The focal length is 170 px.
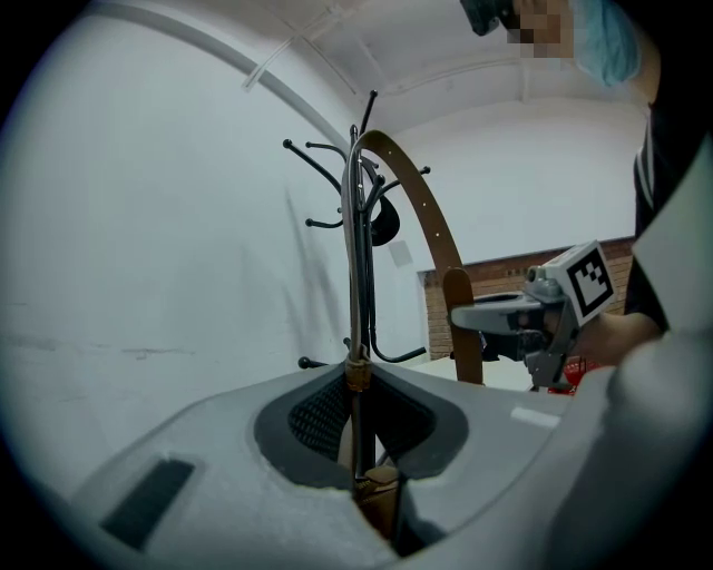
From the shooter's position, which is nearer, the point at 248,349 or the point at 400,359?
the point at 400,359

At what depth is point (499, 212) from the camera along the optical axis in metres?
1.062

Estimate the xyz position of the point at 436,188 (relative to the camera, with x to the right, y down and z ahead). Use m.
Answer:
(0.739, -0.878, 1.361)

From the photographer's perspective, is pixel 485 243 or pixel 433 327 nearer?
pixel 485 243

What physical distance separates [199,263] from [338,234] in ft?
1.924

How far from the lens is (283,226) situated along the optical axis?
536 millimetres

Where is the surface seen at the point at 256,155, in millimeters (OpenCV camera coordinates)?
(-345, -443, 448)

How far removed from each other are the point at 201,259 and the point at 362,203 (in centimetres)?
41.9

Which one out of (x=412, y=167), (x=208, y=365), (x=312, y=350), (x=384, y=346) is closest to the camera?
(x=412, y=167)

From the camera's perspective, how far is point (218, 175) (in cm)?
34.9

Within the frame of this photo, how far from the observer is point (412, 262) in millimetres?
1388

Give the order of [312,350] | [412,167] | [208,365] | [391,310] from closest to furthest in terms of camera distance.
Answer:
[412,167] < [208,365] < [312,350] < [391,310]

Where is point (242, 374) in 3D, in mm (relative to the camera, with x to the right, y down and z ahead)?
(-301, 243, 361)

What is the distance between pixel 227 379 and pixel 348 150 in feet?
4.275

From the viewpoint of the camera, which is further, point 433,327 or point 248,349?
point 433,327

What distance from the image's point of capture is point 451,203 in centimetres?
127.9

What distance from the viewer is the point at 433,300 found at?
1.422 m

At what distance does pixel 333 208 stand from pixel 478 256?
114.1 cm

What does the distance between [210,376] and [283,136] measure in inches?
34.83

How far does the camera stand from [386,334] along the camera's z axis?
3.548ft

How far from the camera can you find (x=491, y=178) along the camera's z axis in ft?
3.581

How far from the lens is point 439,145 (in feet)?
4.484

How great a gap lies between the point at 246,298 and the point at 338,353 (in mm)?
436
